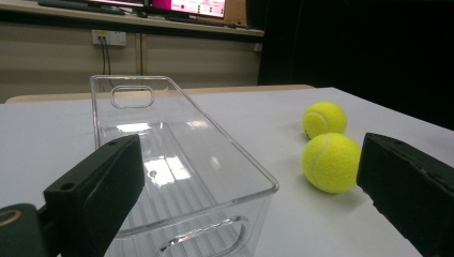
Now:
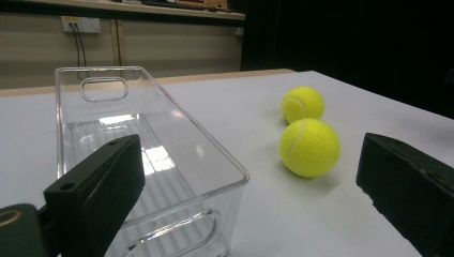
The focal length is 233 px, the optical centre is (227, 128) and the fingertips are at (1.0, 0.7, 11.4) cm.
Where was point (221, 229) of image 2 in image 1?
[247, 238]
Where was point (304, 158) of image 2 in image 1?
[328, 173]
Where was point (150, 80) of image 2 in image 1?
[177, 90]
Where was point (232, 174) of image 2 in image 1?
[261, 182]
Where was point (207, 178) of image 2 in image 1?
[230, 187]
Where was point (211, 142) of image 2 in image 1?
[239, 151]
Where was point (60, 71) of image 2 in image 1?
[94, 78]
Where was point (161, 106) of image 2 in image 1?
[185, 115]
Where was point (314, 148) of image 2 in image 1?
[339, 162]
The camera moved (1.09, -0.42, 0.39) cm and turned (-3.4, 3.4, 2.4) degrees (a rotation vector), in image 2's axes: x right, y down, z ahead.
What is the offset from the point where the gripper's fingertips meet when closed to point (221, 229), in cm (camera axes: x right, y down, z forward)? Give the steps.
Same point in image 1: (247, 238)
Lens distortion: small
With the camera's turn undone = (247, 238) rotated by (3.4, -3.4, -2.4) degrees = (237, 221)
Parallax in x = 237 - 221 = 16 px
Pixels from centre = 237 - 227 = 10 px
Depth = (focal length * move right - pixels from centre * move ahead) / parallax = (233 * 1.09 - 10 * 0.39) / 16 = (253.97 - 3.9) / 16 = 250.07 / 16 = 15.6 cm
Right of the camera = (x - centre x) * depth / focal length = (221 - 227) * 15.6 / 233 = -0.4 cm
Down from the camera = (y - centre y) * depth / focal length = (229 - 128) * 15.6 / 233 = 6.8 cm
Offset = (right, down, depth) - fingertips = (-0.4, 6.8, 15.6) - (1.0, 0.7, 11.4) = (-1.4, 6.1, 4.2) cm
If I closed now, would that point be between the fingertips? no
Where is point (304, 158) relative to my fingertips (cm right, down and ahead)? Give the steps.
Same point in image 1: (328, 173)
Lens distortion: small
With the camera's turn undone = (328, 173) rotated by (3.4, -3.4, -2.4) degrees = (313, 154)
Parallax in x = 313 - 304 = 9 px, too small to triangulate
Depth by eye: about 24.0 cm
Right of the camera = (x - centre x) * depth / focal length = (304 - 227) * 24.0 / 233 = 7.9 cm
Down from the camera = (y - centre y) * depth / focal length = (158 - 128) * 24.0 / 233 = 3.1 cm
Offset = (right, down, depth) - fingertips = (7.9, 3.1, 24.0) - (1.0, 0.7, 11.4) = (6.9, 2.4, 12.6) cm
If I closed now, would that point be between the fingertips? no
